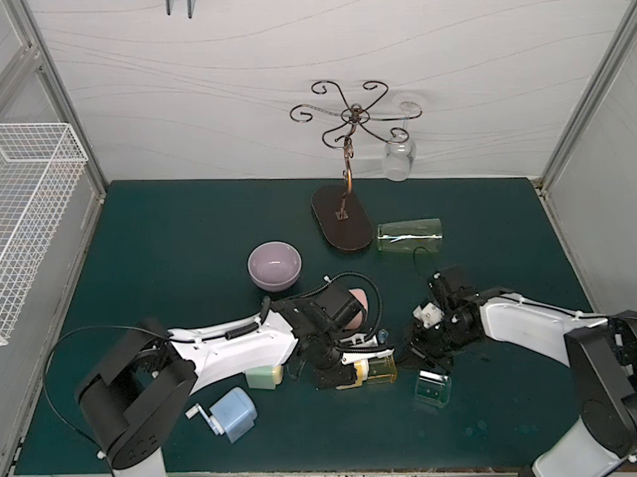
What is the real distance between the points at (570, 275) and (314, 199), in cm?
62.4
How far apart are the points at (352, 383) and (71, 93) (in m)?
0.88
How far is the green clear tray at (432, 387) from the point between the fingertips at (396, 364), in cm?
7.9
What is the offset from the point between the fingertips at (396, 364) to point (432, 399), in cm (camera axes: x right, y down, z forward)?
6.1, 5.7, -3.3
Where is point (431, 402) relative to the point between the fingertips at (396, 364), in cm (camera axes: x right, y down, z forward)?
5.9, 6.2, -3.3
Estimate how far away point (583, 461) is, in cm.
56.7
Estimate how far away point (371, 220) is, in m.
1.14
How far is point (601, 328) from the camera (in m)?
0.52
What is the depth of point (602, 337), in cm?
49.7
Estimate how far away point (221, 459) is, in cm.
81.0
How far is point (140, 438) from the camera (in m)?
0.45
